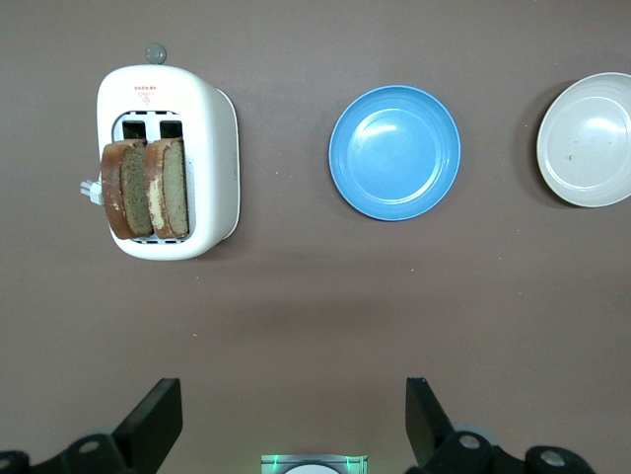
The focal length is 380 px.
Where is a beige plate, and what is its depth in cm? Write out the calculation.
Location: (591, 138)
Edge pixels: (583, 78), (583, 206)
Apparent size = 206 - 78 = 128 px
Physical size ≈ 19.3 cm
Distance = focal length · physical size / apparent size = 380 · 19.3 / 128 = 57.3 cm
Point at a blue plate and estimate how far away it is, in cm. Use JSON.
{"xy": [394, 150], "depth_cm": 58.3}
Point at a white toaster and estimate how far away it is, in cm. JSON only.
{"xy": [212, 148], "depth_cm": 43.8}
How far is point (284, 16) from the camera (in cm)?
54.8
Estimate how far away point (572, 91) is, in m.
0.57
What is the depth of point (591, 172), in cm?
59.7
